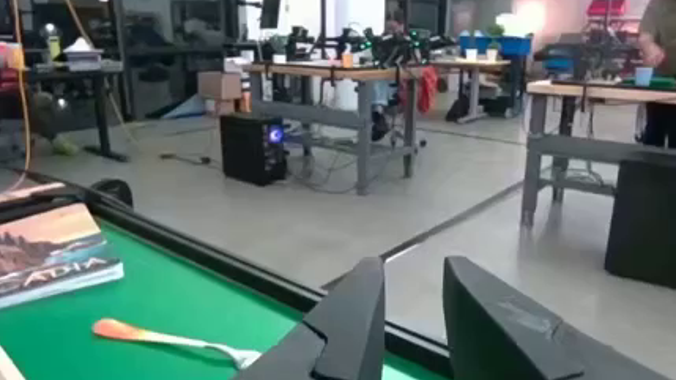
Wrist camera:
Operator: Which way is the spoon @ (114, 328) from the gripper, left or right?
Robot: left
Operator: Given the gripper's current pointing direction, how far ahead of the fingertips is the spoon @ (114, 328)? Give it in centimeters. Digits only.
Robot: 27.2
